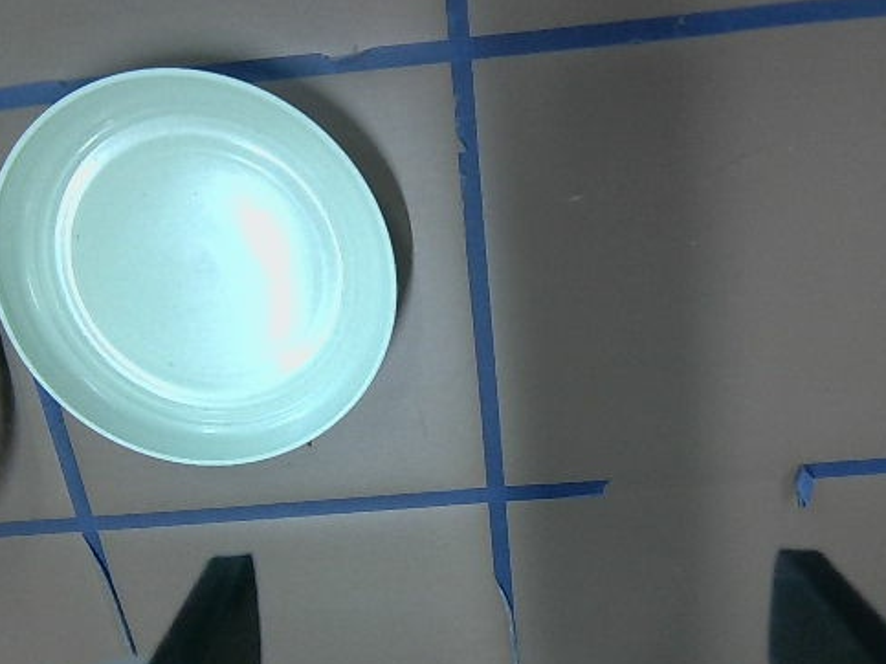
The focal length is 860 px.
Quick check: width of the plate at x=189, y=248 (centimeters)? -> I'd say 19.5 cm.
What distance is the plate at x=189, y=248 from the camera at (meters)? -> It's 0.422 m away.
